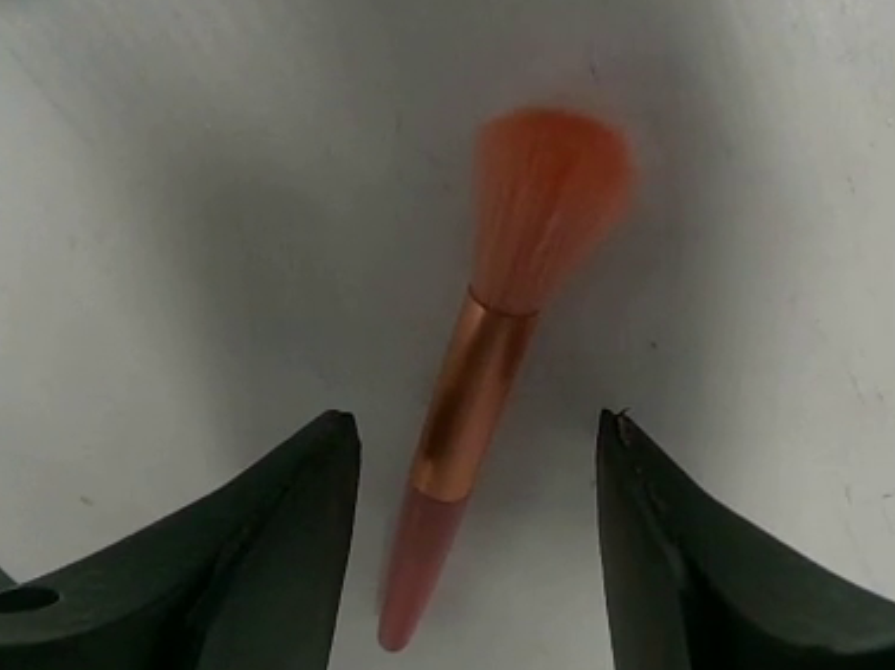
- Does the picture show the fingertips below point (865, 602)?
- No.
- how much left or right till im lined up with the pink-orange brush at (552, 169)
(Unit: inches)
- 0.4 inches right or so.
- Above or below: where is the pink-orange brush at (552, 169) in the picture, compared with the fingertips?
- The pink-orange brush at (552, 169) appears above the fingertips in the picture.
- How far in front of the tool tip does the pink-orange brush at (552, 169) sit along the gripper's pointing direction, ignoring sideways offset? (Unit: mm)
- 11 millimetres forward.
